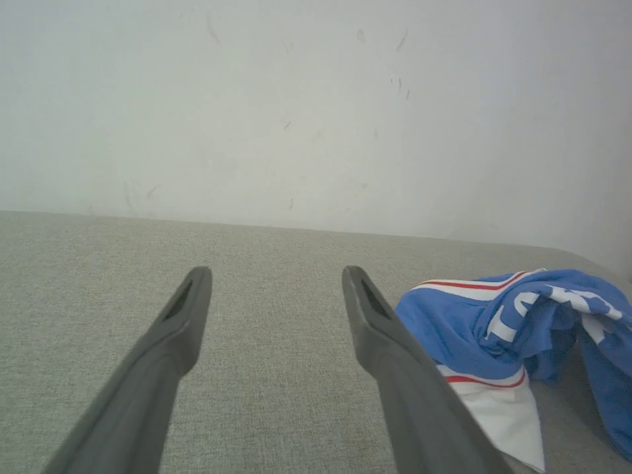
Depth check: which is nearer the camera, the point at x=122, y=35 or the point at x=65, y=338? The point at x=65, y=338.
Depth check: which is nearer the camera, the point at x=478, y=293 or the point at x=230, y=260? The point at x=478, y=293.
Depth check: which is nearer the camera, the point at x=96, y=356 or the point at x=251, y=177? The point at x=96, y=356.
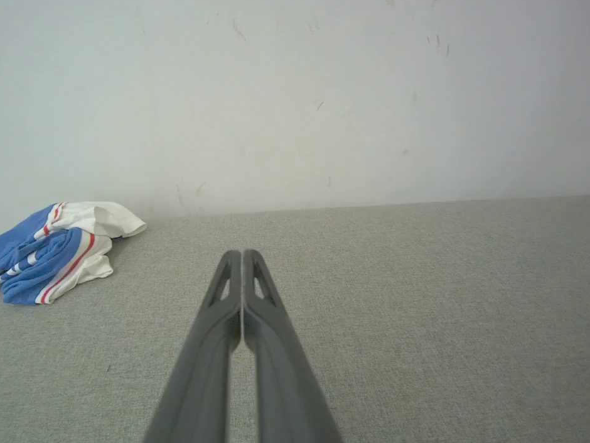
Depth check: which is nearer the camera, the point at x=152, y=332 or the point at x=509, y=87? The point at x=152, y=332.
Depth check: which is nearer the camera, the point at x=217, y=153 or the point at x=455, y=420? The point at x=455, y=420.
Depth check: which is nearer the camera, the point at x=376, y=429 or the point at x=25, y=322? The point at x=376, y=429.
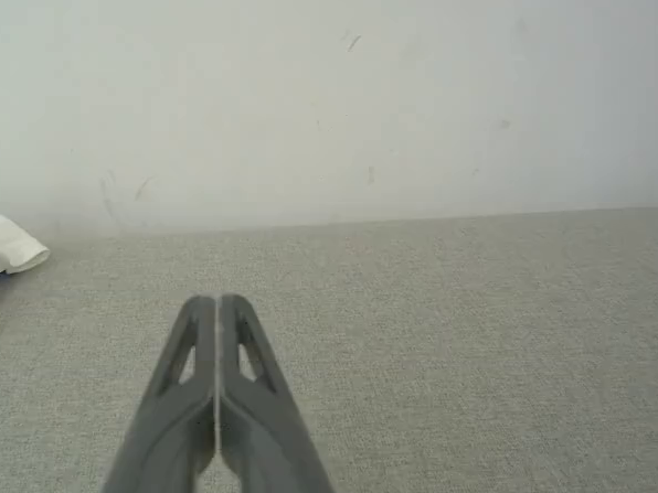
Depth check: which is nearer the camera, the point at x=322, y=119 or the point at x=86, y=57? The point at x=86, y=57.
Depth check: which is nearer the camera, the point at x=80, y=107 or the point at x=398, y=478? The point at x=398, y=478.
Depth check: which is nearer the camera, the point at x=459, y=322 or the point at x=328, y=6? The point at x=459, y=322.
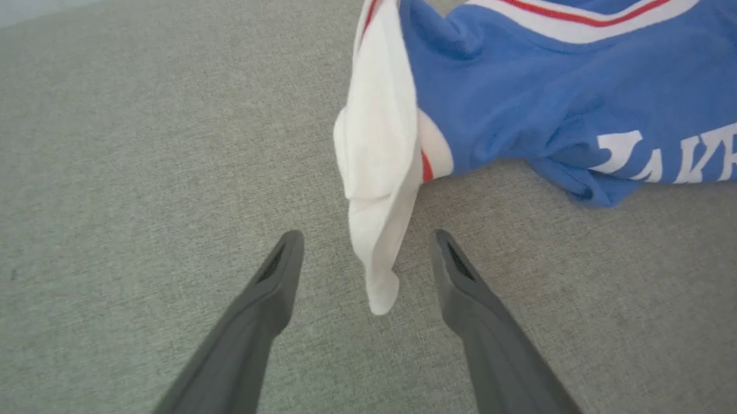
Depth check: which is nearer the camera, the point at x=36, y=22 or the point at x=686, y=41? The point at x=686, y=41.
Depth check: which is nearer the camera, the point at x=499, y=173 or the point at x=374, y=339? The point at x=374, y=339.
